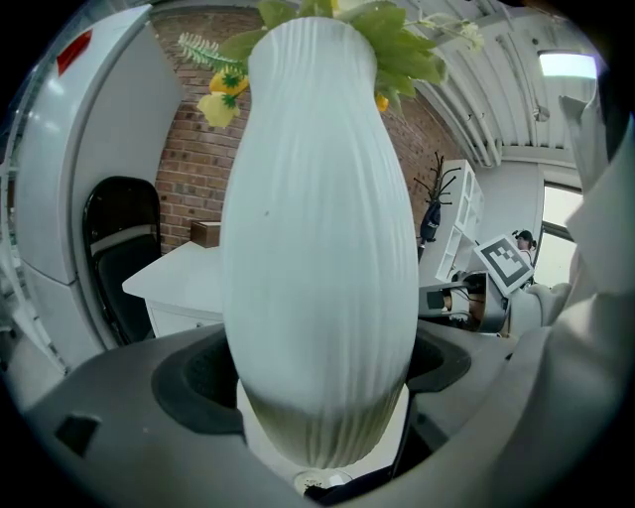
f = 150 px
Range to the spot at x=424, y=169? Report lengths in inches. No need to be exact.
The camera is 46 inches from the spot at x=424, y=169.
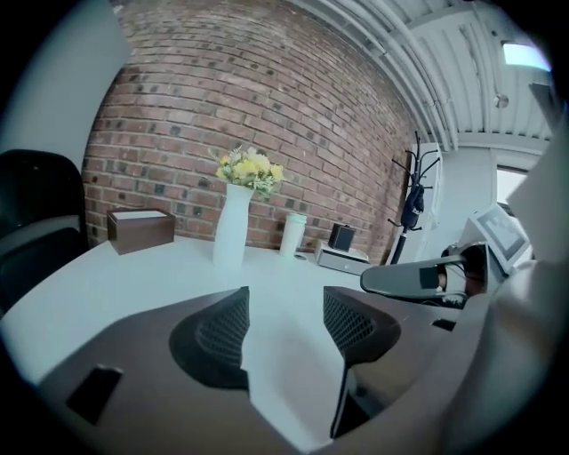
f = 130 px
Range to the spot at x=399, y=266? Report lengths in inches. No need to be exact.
The camera is 4 inches from the spot at x=399, y=266.
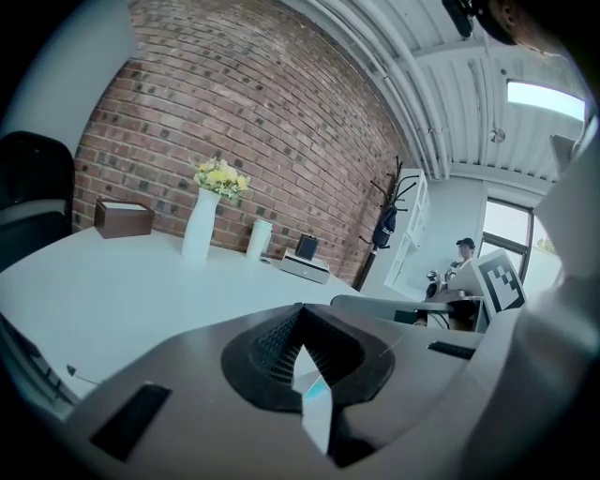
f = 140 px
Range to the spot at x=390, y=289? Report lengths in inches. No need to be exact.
The camera is 43 inches from the spot at x=390, y=289.
